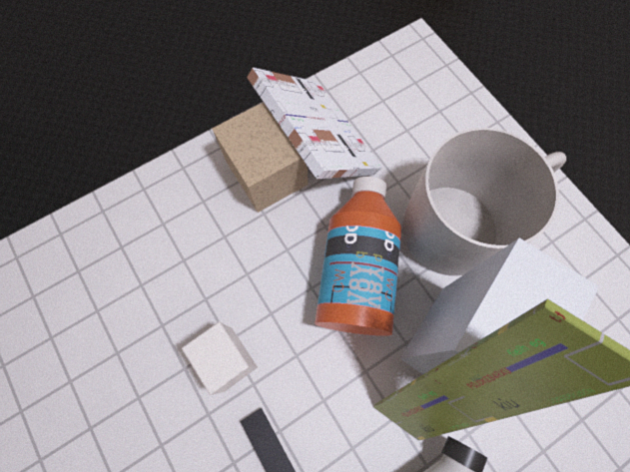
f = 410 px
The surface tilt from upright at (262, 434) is 90°.
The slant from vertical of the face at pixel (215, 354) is 90°.
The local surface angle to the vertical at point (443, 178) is 3°.
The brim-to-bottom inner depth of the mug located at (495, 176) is 0.097 meters.
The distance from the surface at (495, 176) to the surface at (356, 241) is 0.142 meters.
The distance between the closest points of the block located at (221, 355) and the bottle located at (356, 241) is 0.059 meters.
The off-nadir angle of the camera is 18°.
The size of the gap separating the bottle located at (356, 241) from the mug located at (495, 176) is 0.008 meters.
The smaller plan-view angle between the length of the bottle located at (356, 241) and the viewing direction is 9°.
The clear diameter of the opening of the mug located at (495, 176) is 0.092 meters.
